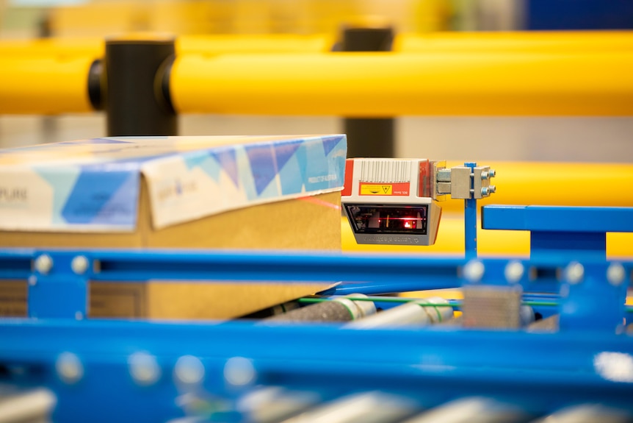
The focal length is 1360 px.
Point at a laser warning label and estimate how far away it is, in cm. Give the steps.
Position in the image: (384, 189)
Edge pixels: (358, 190), (408, 189)
Size in pixels = √((408 − 358)² + (190 − 189)²) = 50 px
Real size ≈ 5.8 cm
Distance from the camera = focal length × real size / size in pixels = 1360 × 5.8 / 50 = 157.8 cm
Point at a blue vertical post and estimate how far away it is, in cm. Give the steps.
Position in the image: (470, 219)
Edge pixels: (470, 257), (471, 162)
Size in pixels = √((471 − 470)² + (257 − 162)²) = 95 px
Real size ≈ 11.0 cm
Distance from the camera = focal length × real size / size in pixels = 1360 × 11.0 / 95 = 157.5 cm
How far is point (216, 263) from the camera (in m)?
1.091
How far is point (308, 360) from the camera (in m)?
0.996
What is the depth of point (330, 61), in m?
2.300
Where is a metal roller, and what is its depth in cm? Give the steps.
Position in the image: (328, 311)
Edge pixels: (263, 320), (374, 305)
Size in pixels = √((374 − 263)² + (320 − 305)²) = 112 px
Real size ≈ 10.6 cm
Distance from the camera = focal length × real size / size in pixels = 1360 × 10.6 / 112 = 128.7 cm
